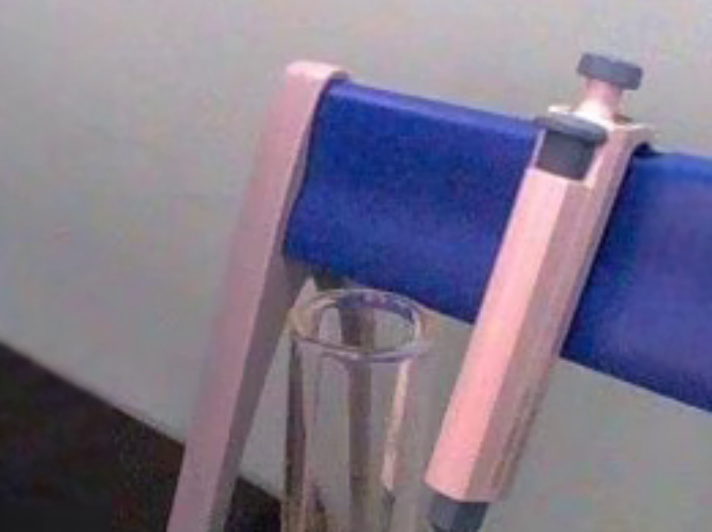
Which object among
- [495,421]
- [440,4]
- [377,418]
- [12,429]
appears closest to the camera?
[377,418]

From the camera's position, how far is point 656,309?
0.319m

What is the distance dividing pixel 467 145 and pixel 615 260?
6.7cm

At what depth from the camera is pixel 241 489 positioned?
2.088ft

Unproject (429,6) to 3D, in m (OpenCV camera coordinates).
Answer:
(0.033, -0.119, 0.498)

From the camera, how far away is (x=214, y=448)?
1.377ft

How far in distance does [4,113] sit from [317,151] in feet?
1.358

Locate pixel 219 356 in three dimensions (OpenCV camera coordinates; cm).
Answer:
(-5.4, 3.5, 41.9)

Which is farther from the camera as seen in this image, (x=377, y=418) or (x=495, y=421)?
(x=495, y=421)

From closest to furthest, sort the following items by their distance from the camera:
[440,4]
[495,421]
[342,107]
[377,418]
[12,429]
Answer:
[377,418] < [495,421] < [342,107] < [440,4] < [12,429]

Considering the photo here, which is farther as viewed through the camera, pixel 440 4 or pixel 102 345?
pixel 102 345

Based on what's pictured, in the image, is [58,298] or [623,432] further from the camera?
[58,298]

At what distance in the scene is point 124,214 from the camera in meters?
0.678

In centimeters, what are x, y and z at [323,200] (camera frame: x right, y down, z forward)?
(-1.3, -2.4, 40.1)

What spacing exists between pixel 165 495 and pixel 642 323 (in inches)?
14.75

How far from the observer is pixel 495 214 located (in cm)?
35.5

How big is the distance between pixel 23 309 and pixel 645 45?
0.513 meters

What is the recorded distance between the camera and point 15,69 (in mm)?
722

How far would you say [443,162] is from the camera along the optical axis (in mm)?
370

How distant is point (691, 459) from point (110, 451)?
0.358 metres

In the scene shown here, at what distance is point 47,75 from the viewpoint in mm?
700

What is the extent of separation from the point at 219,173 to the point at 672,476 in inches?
11.67

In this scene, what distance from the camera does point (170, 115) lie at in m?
0.631
